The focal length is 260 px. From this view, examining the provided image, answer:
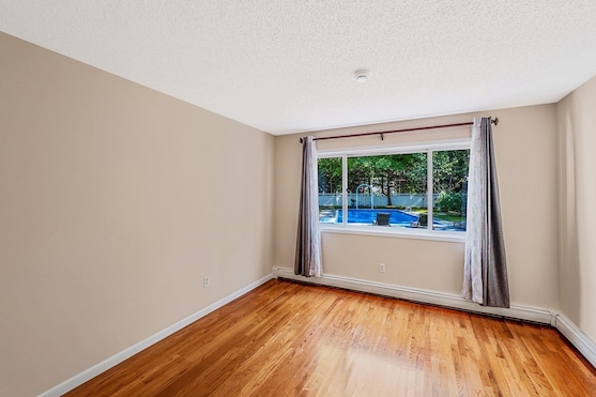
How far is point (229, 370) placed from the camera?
6.84 ft

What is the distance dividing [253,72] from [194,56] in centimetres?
42

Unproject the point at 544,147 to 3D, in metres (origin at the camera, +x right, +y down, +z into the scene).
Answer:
(2.59, -0.54, 2.59)

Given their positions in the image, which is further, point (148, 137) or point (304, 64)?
point (148, 137)

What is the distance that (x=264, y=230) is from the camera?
4021 mm

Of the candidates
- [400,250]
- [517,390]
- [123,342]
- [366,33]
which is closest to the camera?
[366,33]

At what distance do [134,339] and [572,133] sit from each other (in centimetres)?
432

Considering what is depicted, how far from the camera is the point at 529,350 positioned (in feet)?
7.24

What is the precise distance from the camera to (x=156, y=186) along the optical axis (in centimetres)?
247

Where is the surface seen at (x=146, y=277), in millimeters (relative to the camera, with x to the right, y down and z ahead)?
(-1351, 701, 2395)

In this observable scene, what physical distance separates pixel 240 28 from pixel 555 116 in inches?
126

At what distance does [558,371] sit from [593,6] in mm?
2453

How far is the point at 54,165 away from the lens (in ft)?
5.89

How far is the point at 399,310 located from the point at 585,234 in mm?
1849

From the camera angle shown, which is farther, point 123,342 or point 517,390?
point 123,342

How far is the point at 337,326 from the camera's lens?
270 centimetres

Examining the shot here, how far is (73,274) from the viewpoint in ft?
6.28

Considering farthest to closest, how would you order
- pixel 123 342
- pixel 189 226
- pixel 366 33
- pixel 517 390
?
pixel 189 226 → pixel 123 342 → pixel 517 390 → pixel 366 33

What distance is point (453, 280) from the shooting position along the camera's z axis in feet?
9.97

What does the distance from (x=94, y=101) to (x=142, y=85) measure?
0.44 meters

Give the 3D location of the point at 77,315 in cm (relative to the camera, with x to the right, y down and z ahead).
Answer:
(-157, 83, 194)

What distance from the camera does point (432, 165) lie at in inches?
128

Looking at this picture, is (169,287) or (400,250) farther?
(400,250)
